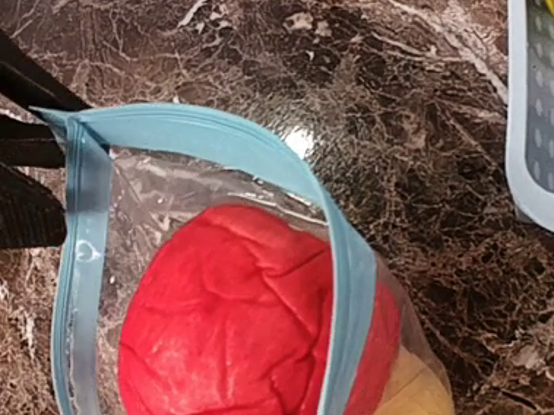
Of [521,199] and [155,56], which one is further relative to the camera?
[155,56]

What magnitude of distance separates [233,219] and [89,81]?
0.827 ft

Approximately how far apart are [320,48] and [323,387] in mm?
202

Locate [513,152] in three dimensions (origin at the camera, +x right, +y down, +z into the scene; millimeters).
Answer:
(65, -16, 128)

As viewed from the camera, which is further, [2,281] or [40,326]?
[2,281]

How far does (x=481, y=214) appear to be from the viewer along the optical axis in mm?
207

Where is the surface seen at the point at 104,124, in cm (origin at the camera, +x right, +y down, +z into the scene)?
(-4.3, -2.1, 12.0)

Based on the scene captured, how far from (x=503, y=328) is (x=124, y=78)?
0.257m

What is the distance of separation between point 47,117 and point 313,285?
8.1 centimetres

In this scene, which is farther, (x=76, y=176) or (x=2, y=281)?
(x=2, y=281)

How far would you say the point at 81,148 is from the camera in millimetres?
126

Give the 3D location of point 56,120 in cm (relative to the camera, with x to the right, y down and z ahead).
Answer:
(-5.7, -2.3, 12.0)

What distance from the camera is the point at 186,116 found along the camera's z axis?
11.1cm

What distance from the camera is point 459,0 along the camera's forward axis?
227 millimetres

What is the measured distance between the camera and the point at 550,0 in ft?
0.611

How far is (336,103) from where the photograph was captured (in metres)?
0.242

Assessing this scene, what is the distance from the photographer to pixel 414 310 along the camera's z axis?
0.681 feet

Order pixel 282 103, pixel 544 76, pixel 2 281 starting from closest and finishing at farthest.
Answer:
pixel 544 76
pixel 282 103
pixel 2 281

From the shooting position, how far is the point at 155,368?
0.311 ft

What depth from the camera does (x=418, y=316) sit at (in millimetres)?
209

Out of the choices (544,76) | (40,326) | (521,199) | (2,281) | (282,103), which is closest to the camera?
(521,199)

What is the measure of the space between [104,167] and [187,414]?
2.85 inches

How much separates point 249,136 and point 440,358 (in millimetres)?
145
